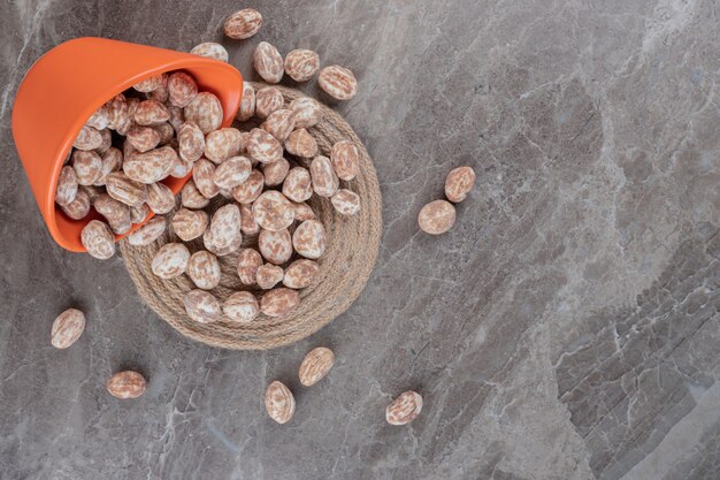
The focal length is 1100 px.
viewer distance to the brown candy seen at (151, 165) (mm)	668
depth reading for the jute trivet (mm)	724
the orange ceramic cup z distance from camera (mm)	622
